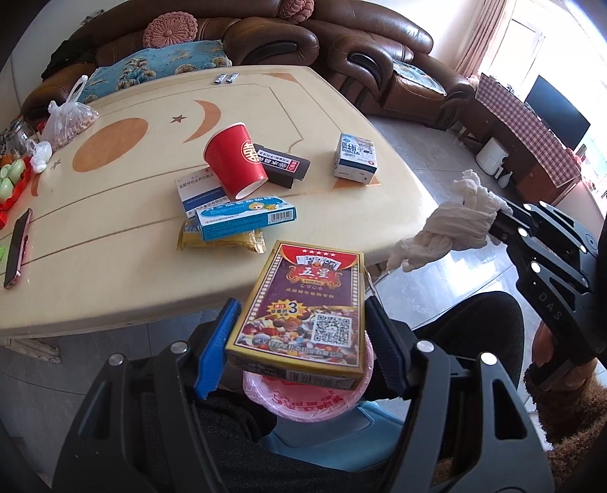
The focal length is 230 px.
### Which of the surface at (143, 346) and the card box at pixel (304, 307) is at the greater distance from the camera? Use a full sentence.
Of the surface at (143, 346) and the card box at pixel (304, 307), the one with the larger depth is the surface at (143, 346).

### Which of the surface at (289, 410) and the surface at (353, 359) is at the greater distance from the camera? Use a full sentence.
Of the surface at (289, 410) and the surface at (353, 359), the one with the larger depth is the surface at (289, 410).

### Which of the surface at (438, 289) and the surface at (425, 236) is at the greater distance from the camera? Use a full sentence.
Of the surface at (438, 289) and the surface at (425, 236), the one with the larger depth is the surface at (438, 289).

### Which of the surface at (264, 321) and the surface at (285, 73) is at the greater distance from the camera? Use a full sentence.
Of the surface at (264, 321) and the surface at (285, 73), the one with the larger depth is the surface at (285, 73).

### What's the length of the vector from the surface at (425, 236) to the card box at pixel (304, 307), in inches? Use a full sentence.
Measured in 3D, the distance from the surface at (425, 236) to the card box at pixel (304, 307) is 3.4 inches.

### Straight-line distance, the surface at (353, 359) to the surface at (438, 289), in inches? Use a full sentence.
The real-world distance between the surface at (353, 359) and the surface at (438, 289) is approximately 38.2 inches.

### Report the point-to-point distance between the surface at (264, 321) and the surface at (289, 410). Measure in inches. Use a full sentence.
A straight line from the surface at (264, 321) to the surface at (289, 410) would be 15.2 inches long.

